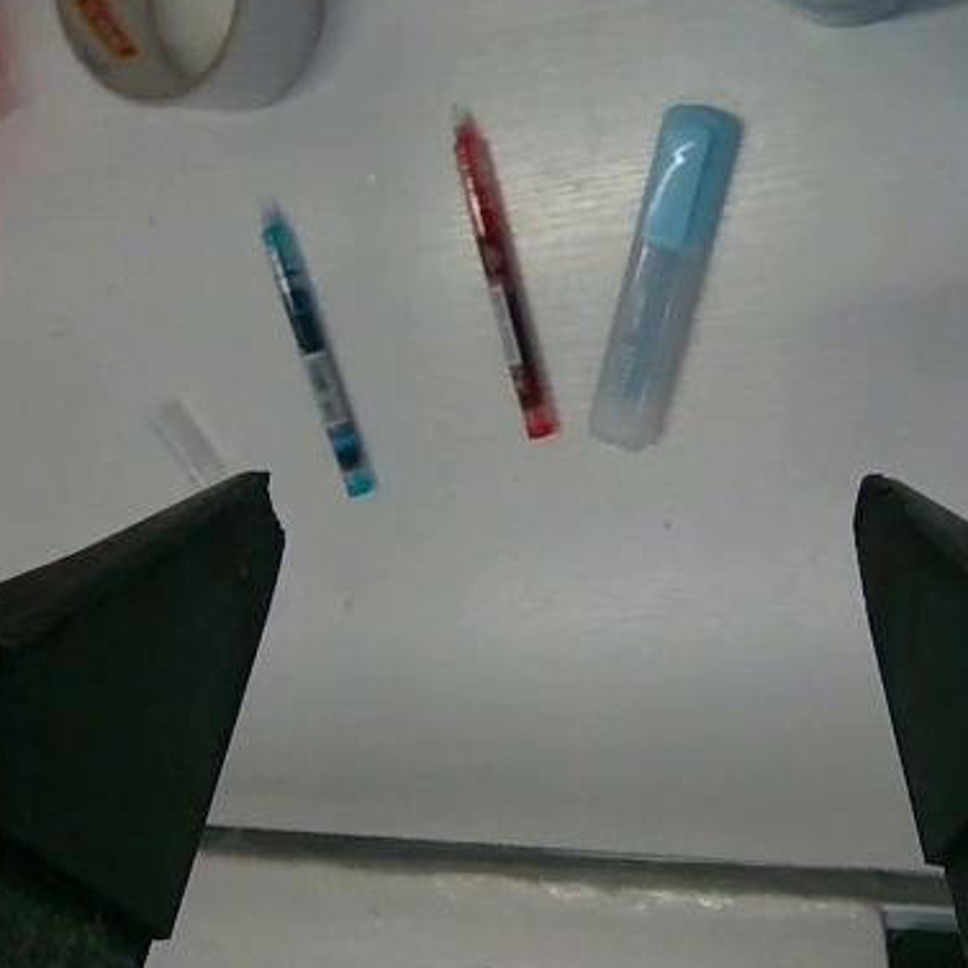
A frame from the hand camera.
- left/right shift for the red pen located at (x=481, y=186) (cm): 4 to the left
- end effector to the blue pen located at (x=281, y=240) axial (cm): 21
- forward reach from the fingertips to the red pen located at (x=481, y=186) (cm): 20
